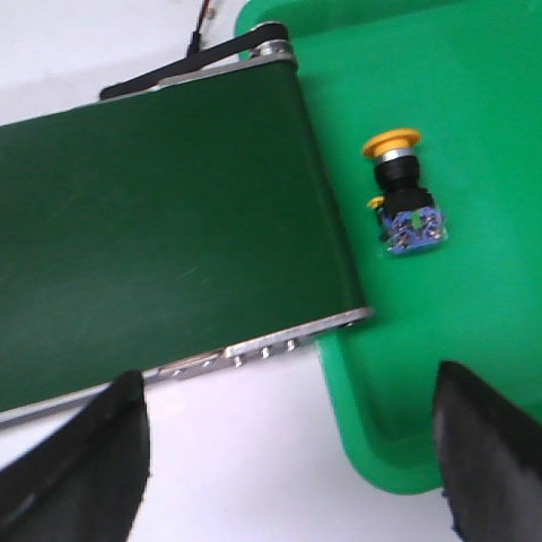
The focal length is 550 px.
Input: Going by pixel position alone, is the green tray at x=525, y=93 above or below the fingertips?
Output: above
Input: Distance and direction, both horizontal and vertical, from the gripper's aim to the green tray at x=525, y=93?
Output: right: 16 centimeters; up: 4 centimeters
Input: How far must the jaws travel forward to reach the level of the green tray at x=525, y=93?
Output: roughly 32 centimeters
